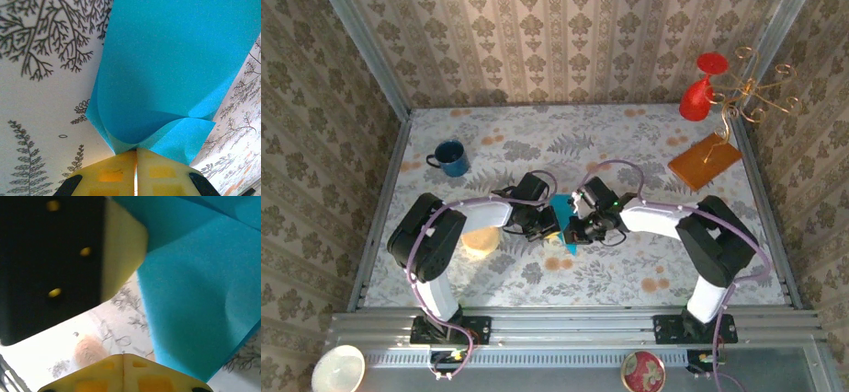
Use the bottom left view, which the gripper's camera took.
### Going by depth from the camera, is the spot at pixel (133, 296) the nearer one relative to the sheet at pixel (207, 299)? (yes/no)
no

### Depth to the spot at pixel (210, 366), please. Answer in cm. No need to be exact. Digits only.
10

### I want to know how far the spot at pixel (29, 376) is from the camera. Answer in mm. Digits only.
235

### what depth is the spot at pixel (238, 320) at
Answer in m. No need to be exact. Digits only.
0.09

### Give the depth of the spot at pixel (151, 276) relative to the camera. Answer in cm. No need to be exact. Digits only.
11

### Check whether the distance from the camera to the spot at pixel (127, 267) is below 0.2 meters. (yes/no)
yes

